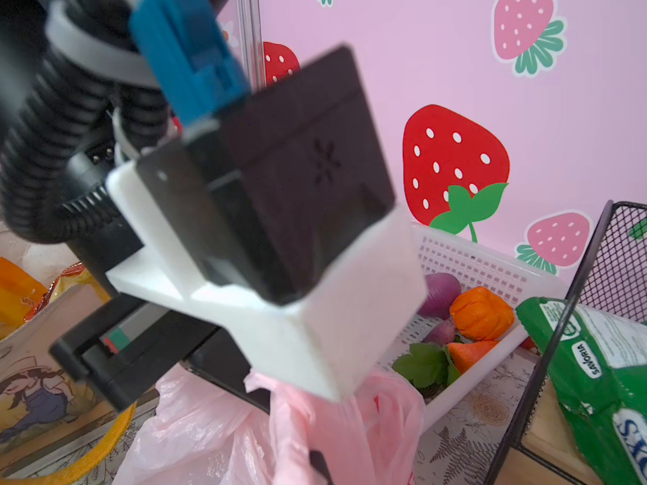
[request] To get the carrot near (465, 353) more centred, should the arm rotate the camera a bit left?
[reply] no
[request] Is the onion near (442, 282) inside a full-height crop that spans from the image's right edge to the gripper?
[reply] yes
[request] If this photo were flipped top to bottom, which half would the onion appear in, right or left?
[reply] right
